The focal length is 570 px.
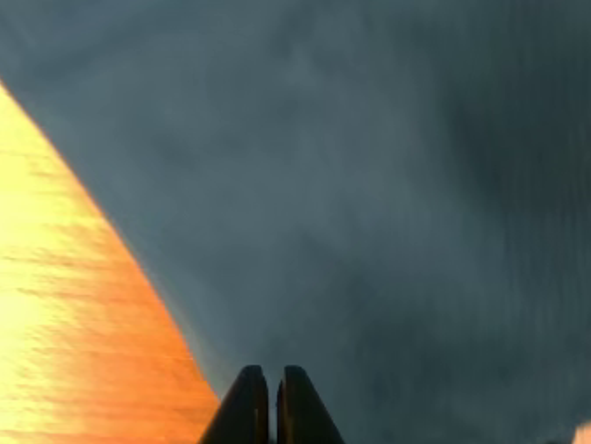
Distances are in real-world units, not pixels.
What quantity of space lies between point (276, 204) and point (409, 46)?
0.061 m

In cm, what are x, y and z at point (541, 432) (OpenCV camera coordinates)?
(9.0, 7.7, 21.5)

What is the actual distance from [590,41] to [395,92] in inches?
2.37

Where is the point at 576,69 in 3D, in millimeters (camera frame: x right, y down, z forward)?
(85, -46, 171)

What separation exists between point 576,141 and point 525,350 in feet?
0.240

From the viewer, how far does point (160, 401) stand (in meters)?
0.197

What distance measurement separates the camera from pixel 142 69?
159 millimetres

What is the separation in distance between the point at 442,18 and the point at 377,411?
0.131m

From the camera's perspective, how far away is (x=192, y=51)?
0.519 feet

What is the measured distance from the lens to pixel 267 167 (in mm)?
171

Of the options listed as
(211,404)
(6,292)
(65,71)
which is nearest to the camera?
(65,71)

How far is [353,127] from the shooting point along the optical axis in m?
0.170

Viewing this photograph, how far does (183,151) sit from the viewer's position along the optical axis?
168mm

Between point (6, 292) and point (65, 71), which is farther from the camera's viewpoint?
point (6, 292)

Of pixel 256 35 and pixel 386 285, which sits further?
pixel 386 285

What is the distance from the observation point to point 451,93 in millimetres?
170

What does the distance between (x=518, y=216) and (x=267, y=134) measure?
0.086 m

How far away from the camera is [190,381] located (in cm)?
19.6

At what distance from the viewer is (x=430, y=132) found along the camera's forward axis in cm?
17.3

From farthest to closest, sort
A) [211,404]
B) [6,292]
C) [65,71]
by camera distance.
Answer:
[211,404], [6,292], [65,71]

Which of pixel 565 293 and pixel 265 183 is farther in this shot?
pixel 565 293

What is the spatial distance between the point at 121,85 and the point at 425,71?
0.088 metres

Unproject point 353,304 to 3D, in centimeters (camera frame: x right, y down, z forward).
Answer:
(1.9, 2.7, 18.8)
